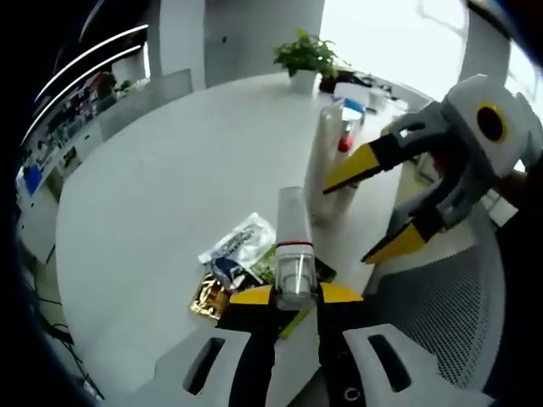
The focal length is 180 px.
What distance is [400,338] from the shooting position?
44 millimetres

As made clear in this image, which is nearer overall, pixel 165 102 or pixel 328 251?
pixel 328 251

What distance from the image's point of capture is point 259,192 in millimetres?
320

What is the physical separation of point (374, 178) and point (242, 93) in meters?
0.764

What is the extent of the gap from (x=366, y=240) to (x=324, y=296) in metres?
0.211

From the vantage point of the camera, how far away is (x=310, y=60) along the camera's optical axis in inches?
25.48

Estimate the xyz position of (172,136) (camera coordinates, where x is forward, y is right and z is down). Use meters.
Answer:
(0.450, -0.372, -0.229)

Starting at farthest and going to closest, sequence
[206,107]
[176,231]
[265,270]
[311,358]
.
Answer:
1. [206,107]
2. [176,231]
3. [265,270]
4. [311,358]

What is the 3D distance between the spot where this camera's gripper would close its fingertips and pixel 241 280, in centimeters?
11.6

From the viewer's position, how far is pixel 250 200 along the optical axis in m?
0.306

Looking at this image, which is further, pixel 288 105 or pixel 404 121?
pixel 288 105

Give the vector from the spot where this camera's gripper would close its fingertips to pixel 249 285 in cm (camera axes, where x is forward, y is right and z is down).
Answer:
(8.6, -4.9, 4.6)

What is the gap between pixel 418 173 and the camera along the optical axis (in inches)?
65.54

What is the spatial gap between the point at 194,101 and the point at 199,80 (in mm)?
2068

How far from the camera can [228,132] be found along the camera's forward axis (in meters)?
0.460

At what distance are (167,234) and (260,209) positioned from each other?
168mm

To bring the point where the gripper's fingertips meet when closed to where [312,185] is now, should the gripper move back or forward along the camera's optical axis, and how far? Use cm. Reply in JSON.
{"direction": "forward", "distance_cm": 8.5}

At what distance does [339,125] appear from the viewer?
0.572ft

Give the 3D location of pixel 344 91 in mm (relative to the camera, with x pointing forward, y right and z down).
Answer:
(543, 202, -438)

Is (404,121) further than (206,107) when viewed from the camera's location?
No

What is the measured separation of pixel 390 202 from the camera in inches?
12.95

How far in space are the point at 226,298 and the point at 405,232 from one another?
8.27 inches

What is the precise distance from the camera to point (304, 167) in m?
0.373

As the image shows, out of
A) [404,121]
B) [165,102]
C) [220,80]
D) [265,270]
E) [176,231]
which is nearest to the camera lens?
[404,121]

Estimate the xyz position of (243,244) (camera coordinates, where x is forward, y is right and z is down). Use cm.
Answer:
(25.0, -6.6, 5.1)

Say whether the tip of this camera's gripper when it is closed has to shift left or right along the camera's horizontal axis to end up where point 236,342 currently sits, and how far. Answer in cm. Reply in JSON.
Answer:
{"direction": "left", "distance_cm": 1.8}

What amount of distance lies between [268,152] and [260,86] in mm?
734
